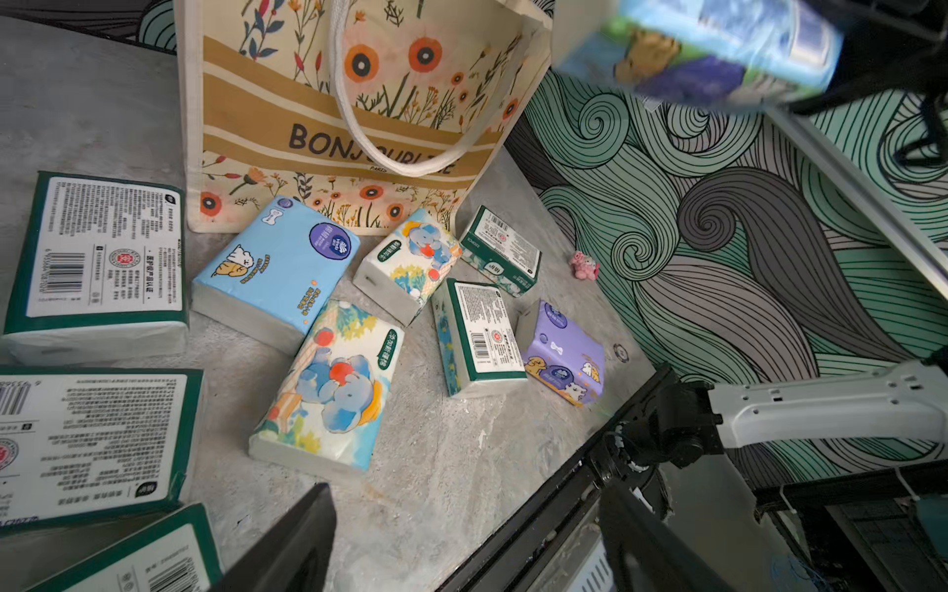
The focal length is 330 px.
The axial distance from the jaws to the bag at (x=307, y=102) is 28 centimetres.
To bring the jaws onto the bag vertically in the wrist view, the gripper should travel 10 centimetres up.
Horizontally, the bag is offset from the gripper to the left.
